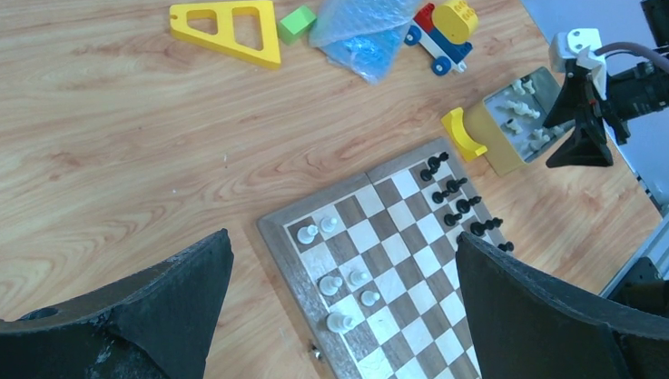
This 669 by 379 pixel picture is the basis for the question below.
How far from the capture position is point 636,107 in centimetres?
43.0

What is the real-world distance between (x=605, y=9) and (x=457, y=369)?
2.401 ft

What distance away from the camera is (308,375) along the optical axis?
1.282ft

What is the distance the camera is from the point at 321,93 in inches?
20.14

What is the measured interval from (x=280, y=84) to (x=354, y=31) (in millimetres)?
113

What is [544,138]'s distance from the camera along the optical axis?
0.59m

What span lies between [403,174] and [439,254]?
10.6 centimetres

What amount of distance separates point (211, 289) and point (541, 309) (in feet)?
0.31

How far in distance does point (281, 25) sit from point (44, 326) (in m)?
0.49

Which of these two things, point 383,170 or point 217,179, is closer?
point 217,179

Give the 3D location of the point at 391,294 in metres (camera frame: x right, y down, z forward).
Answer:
(0.063, 0.114, 0.426)

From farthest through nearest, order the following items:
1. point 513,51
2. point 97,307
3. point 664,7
point 513,51, point 664,7, point 97,307

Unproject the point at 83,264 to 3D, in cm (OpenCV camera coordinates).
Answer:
(-22.4, 6.6, 35.4)

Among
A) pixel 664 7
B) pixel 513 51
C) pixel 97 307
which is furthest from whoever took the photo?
pixel 513 51

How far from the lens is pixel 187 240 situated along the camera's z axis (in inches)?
15.44

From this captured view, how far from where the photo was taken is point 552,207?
0.60m

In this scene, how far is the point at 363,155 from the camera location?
1.653ft

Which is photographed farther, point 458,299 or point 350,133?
point 350,133

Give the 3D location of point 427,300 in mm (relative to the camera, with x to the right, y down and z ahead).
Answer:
(106, 125, 439)

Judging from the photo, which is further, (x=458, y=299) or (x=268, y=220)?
(x=458, y=299)

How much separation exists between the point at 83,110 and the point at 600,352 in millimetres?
457

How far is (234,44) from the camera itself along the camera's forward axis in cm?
46.9

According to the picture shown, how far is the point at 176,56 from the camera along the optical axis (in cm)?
45.3
